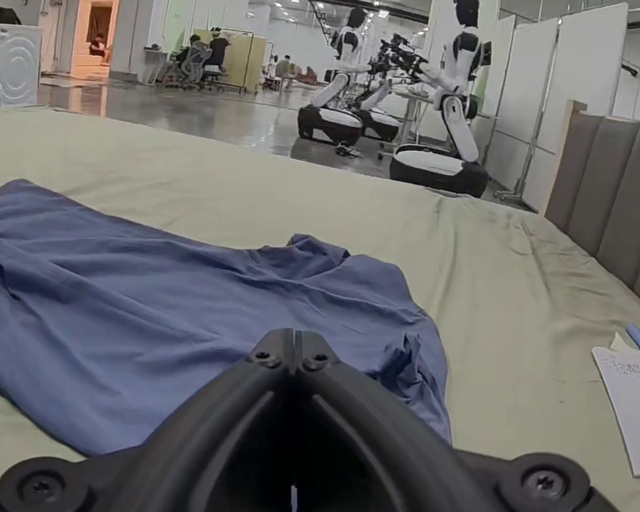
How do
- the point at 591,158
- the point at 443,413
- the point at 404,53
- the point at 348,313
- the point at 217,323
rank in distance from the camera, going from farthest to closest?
the point at 404,53
the point at 591,158
the point at 348,313
the point at 217,323
the point at 443,413

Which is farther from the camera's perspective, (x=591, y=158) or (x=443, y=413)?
(x=591, y=158)

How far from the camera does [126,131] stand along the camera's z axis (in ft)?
3.091

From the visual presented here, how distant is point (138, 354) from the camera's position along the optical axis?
281 millimetres

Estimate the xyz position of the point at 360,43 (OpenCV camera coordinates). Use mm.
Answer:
(482, -2260, 3475)

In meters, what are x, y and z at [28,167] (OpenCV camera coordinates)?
(-0.570, -0.147, 0.548)

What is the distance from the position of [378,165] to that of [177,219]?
3.193m

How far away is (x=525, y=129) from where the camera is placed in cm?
313.7

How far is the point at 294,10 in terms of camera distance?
275.58 inches

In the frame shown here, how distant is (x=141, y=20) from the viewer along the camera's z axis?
5.707 metres

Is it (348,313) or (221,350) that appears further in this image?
(348,313)

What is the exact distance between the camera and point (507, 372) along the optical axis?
0.368 m

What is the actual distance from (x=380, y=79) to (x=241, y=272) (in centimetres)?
521.0

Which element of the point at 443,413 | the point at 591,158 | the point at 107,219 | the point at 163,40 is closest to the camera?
the point at 443,413

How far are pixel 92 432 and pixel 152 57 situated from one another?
786.8cm

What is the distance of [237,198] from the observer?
67.0 cm

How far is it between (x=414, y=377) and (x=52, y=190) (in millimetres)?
592

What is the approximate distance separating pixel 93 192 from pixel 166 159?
278 mm

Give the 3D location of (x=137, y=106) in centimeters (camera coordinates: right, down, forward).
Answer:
(-258.1, -202.9, 441.3)

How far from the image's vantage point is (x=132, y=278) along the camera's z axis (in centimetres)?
36.8

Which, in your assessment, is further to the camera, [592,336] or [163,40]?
[163,40]

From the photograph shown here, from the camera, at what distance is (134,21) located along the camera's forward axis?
5.714 metres

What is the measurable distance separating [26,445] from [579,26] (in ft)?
11.866
